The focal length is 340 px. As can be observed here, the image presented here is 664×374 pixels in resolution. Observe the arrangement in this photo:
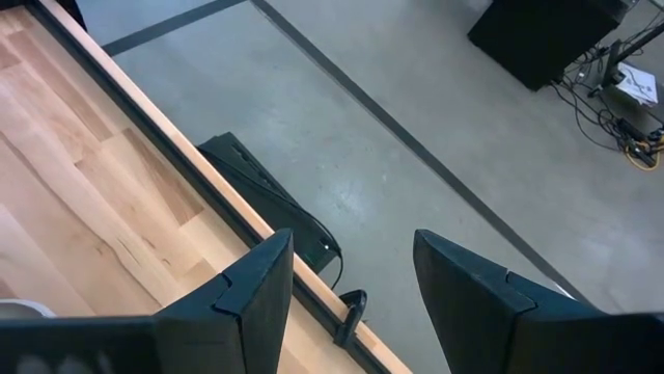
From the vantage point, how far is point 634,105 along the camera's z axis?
2.456 metres

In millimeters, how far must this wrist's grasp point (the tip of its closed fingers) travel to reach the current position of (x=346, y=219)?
1383

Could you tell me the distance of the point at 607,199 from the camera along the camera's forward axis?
6.573ft

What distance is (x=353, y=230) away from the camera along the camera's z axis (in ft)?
4.833

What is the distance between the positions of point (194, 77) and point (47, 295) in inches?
53.85

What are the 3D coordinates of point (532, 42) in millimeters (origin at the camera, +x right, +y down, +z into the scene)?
(1238, -867, 2035)

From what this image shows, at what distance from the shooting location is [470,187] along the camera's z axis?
1.753m

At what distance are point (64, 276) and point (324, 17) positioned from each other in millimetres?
1943

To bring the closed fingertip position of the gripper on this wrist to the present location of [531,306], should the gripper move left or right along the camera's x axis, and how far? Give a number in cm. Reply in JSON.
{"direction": "right", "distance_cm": 2.5}

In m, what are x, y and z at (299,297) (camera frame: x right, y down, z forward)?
(-0.043, 0.156, 0.465)

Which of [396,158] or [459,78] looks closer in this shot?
[396,158]

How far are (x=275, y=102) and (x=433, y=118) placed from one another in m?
0.877

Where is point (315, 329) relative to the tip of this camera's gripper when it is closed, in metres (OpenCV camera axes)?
(-0.030, 0.180, 0.349)

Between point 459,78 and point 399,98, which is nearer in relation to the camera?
point 399,98

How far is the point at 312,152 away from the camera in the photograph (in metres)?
1.577

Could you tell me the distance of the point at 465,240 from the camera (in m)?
1.609

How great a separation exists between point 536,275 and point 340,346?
1.572 metres

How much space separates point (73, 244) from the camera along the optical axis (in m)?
0.419

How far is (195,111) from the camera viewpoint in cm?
149.4

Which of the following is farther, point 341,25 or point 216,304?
point 341,25

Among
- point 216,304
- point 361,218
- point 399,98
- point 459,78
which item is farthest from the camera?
point 459,78

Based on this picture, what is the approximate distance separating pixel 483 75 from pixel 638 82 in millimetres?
1162

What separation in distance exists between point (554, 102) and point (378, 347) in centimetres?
243.5

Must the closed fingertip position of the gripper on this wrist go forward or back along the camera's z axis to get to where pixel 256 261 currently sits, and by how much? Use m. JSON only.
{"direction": "back", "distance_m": 0.028}

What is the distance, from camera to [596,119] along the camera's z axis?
7.561 ft

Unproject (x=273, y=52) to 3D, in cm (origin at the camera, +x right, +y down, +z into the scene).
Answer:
(-29.8, -69.0, 176.3)

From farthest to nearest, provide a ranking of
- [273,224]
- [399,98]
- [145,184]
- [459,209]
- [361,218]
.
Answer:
[399,98] > [459,209] > [361,218] > [273,224] > [145,184]
